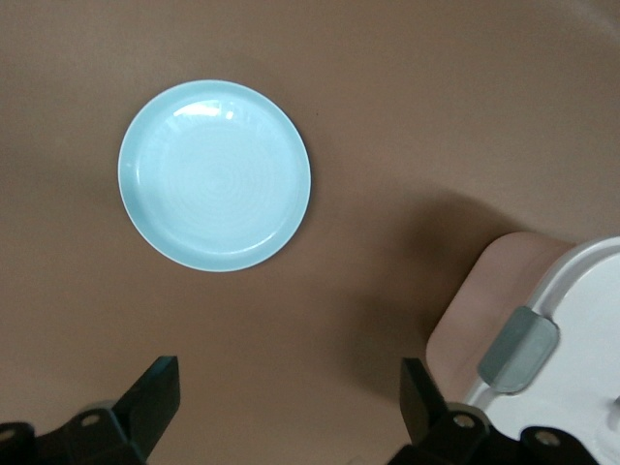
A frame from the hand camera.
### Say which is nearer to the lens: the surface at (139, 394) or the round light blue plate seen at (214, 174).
surface at (139, 394)

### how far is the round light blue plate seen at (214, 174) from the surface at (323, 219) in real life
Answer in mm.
121

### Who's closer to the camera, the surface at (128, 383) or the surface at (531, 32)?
surface at (531, 32)

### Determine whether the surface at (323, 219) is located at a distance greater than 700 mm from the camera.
No.

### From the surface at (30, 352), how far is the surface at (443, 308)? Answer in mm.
467

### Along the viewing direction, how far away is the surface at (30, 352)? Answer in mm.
413

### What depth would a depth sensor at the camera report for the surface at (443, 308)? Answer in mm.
435

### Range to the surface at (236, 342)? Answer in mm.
427

